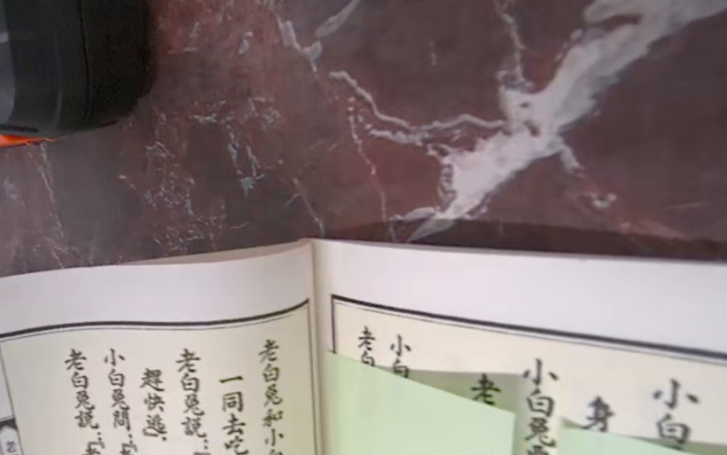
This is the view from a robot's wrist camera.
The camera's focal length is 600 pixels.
the point at [516, 310] distance to camera	17 centimeters.
est. distance the point at [699, 313] to the point at [404, 184]	8 centimeters.
the point at [404, 184] camera distance	20 centimeters.
the point at [690, 221] z-depth	15 centimeters.
Euclidean distance the point at [525, 330] to the point at [401, 288]	4 centimeters.
straight-line distance the point at [690, 221] to the point at [481, 412]	7 centimeters.
the point at [699, 313] depth	15 centimeters.
the point at [401, 288] distance to camera	20 centimeters.
